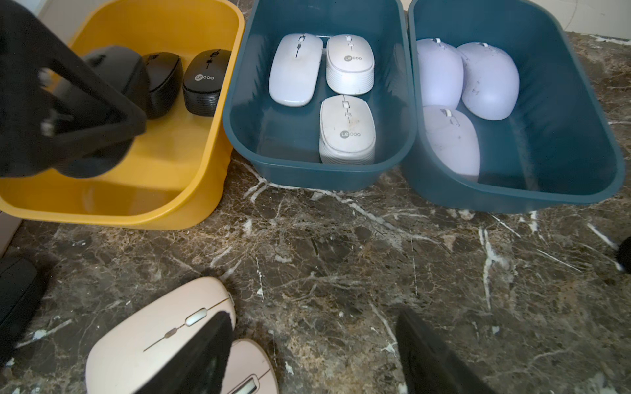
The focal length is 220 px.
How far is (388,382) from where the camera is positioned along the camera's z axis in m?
0.175

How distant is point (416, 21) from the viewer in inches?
10.59

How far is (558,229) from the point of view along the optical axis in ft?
0.733

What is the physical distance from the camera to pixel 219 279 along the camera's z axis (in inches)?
7.88

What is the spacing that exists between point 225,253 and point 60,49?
16.0cm

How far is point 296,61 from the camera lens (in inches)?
10.36

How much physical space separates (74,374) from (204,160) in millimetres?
187

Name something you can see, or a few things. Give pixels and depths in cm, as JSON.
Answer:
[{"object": "marble tabletop", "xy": [341, 245], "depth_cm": 21.4}, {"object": "pale pink oval mouse", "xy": [153, 333], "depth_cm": 16.3}]

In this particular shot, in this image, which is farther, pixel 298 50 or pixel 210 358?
pixel 298 50

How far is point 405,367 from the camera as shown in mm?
88

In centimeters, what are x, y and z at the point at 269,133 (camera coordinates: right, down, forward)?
(-5.1, -6.7, 25.6)

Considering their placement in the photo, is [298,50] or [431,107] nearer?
[431,107]

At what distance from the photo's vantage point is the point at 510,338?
0.188 metres

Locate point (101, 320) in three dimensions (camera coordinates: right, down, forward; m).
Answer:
(-0.180, 0.098, 0.187)

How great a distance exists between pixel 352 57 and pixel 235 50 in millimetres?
132

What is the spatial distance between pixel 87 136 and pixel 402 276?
0.245 meters

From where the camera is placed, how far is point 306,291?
19.8 centimetres

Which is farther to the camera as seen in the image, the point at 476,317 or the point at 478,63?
the point at 478,63
